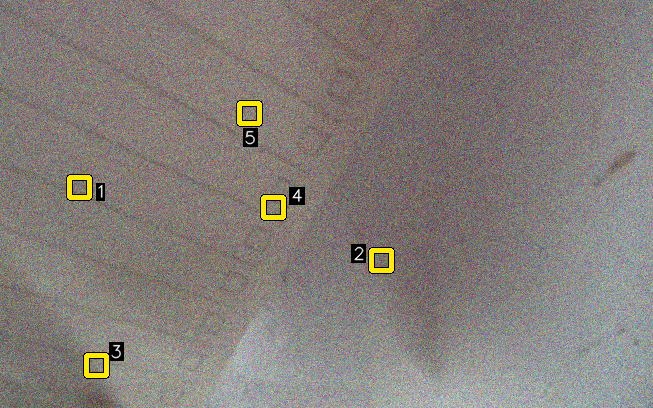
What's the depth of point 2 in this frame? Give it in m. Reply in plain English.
Point 2 appears at a camera distance of 0.090 m.
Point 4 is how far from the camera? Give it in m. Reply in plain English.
The depth at point 4 is 0.077 m.
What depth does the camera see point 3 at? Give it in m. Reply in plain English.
Point 3 has a depth from the camera of 0.077 m.
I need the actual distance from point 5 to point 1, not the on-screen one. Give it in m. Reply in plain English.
Measured in 3D, the distance from point 5 to point 1 is 0.030 m.
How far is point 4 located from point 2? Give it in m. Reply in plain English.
Taking depth into account, point 4 and point 2 are 0.027 m apart.
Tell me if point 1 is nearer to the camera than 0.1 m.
yes
